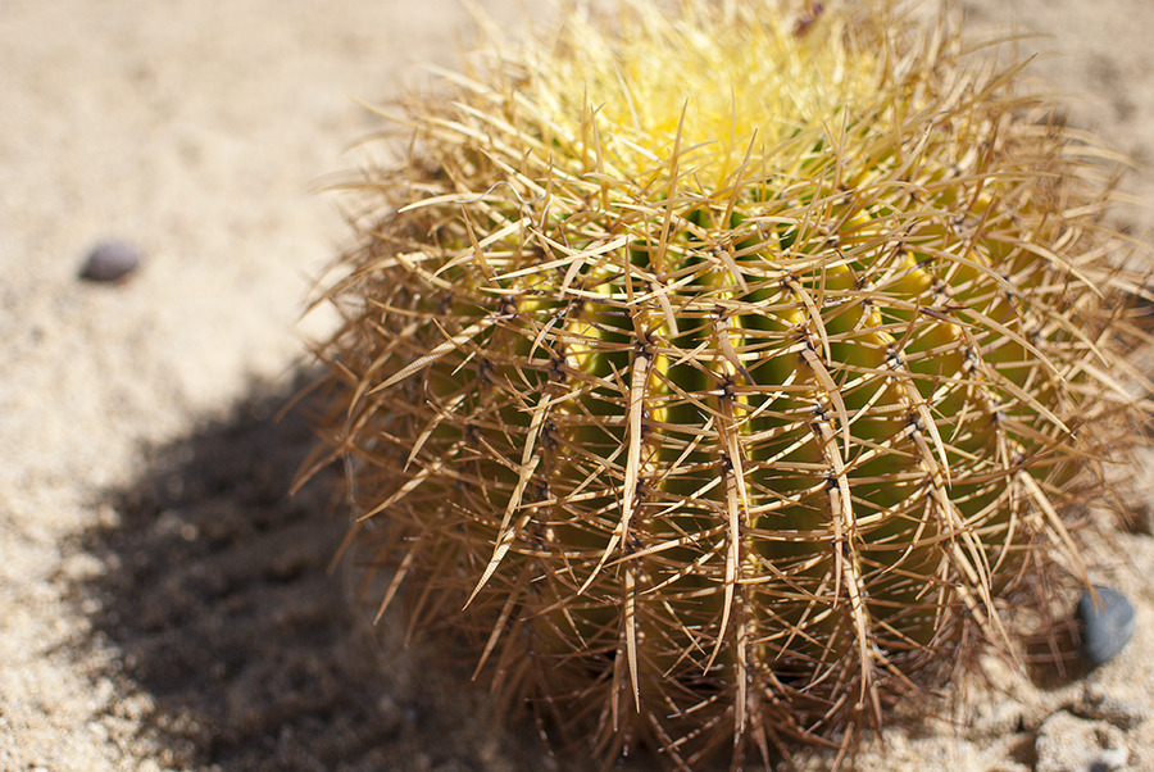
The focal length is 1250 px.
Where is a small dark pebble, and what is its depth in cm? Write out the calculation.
Pixel: (1104, 625)
Opposite edges: (1102, 663), (1108, 587)
Size in the image = √((1108 − 1102)² + (663 − 587)²) = 76 px
Actual size ≈ 2.1 cm
Distance from the camera = focal length × actual size ÷ size in the image = 1250 × 2.1 ÷ 76 = 34.5 cm
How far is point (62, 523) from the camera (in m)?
0.398
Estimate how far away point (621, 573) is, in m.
0.276
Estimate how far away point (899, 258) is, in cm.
27.7
